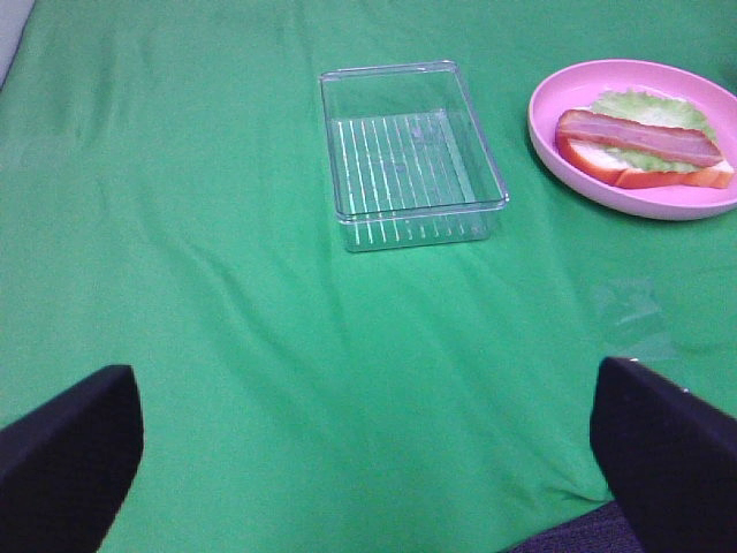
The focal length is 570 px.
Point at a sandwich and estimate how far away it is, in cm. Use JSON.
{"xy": [633, 138], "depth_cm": 50.2}
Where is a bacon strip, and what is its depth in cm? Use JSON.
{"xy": [669, 143], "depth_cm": 50.0}
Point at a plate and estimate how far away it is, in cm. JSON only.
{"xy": [577, 85], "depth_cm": 57.8}
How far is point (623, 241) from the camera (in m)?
0.47
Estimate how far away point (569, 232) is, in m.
0.48
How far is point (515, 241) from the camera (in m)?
0.47
